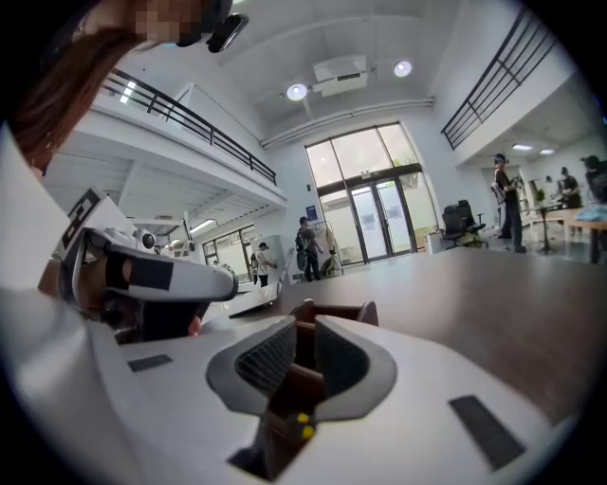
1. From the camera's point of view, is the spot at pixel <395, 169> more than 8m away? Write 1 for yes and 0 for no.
0
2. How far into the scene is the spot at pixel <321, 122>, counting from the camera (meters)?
Its depth is about 3.483m.
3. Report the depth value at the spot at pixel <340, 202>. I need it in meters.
Roughly 4.024m.
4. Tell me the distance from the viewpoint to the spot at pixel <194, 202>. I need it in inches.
About 105.5in from the camera.
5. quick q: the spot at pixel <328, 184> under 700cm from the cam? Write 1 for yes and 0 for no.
1
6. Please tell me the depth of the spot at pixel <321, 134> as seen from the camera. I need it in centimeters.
It's about 382.0cm away.
